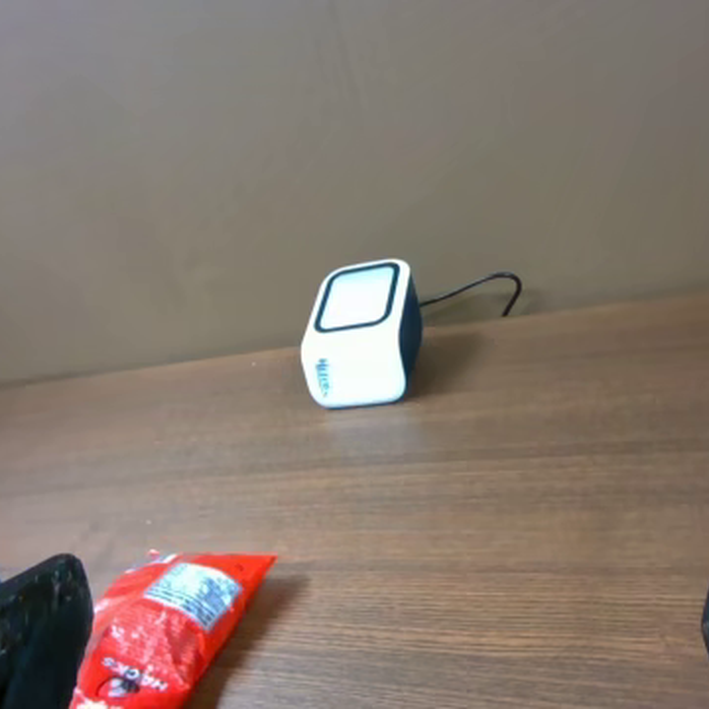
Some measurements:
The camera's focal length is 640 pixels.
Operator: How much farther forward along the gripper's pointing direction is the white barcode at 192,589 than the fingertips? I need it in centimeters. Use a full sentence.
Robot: Moving straight along its axis, the tool tip reaches the level of the white barcode at 192,589 after 18.2 centimeters.
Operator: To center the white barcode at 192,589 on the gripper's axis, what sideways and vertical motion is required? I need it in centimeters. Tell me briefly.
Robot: It's 11.0 centimeters to the left and 18.3 centimeters down.
